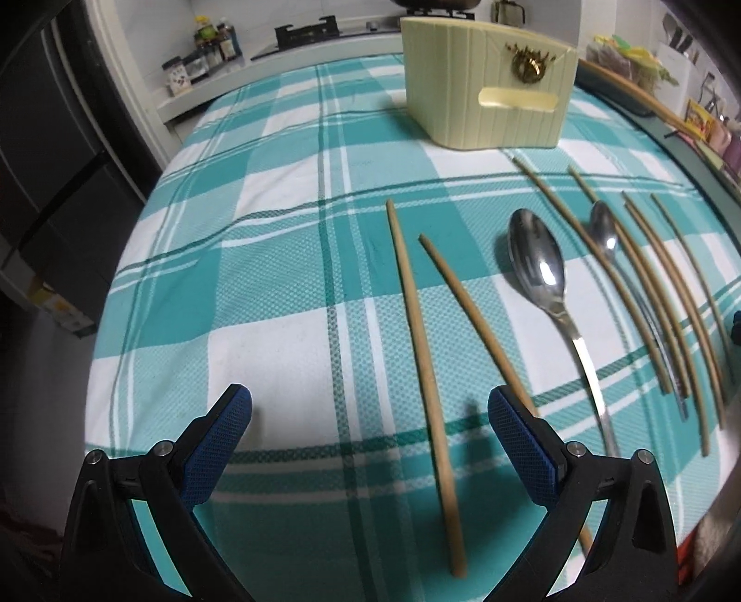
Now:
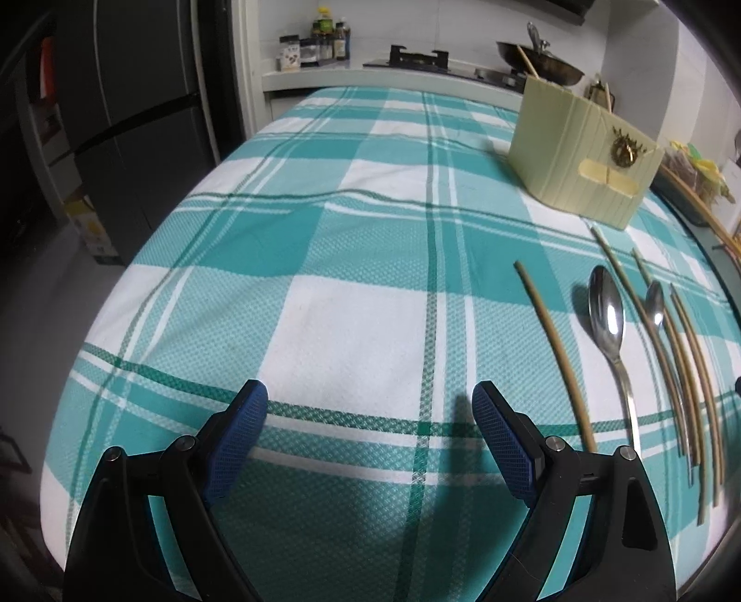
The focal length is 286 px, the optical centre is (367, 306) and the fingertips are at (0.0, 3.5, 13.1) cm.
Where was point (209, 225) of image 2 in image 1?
[137, 300]
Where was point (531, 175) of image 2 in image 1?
[431, 122]
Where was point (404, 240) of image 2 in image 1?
[298, 256]
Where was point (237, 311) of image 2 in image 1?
[176, 382]
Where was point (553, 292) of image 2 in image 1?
[470, 255]
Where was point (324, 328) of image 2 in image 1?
[243, 377]
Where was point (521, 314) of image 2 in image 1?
[433, 297]
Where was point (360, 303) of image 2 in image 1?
[267, 341]
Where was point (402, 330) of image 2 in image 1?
[307, 358]
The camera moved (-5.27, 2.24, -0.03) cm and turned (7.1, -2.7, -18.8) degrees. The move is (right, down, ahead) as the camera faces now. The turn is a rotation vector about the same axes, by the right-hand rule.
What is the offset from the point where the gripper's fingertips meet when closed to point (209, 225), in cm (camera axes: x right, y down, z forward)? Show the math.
Same point in image 1: (137, 300)
Lens distortion: too large to triangulate
Depth ≈ 19.9 cm
Right of the camera ≈ -12.8 cm
Down from the camera ≈ -6.5 cm
Offset = (right, down, depth) - fingertips = (-12.8, -6.5, 19.9) - (0.0, 3.5, 13.1) = (-12.8, -10.0, 6.8) cm
Is that point where the fingertips would close? no
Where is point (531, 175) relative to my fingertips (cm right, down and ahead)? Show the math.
Same point in image 1: (431, 122)
Lens distortion: too large to triangulate
Depth ≈ 24.3 cm
Right of the camera ≈ 17.3 cm
Down from the camera ≈ -13.9 cm
Offset = (right, down, depth) - fingertips = (17.3, -13.9, 24.3) - (0.0, 3.5, 13.1) = (17.3, -17.4, 11.2) cm
Is that point where the fingertips would close? no
